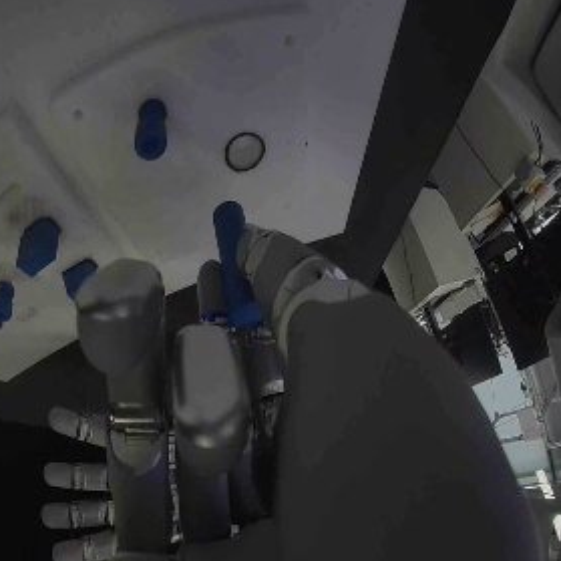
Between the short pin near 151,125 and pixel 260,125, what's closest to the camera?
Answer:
the short pin near 151,125
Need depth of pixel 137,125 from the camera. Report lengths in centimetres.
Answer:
about 10.5 centimetres
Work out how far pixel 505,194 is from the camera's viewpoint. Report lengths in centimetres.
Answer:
about 79.6 centimetres
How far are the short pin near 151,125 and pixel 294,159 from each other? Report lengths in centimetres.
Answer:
about 9.0 centimetres
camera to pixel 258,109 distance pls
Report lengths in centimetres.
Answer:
about 13.2 centimetres
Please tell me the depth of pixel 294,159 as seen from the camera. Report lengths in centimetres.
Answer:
about 16.8 centimetres
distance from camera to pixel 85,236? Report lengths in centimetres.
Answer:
about 14.6 centimetres
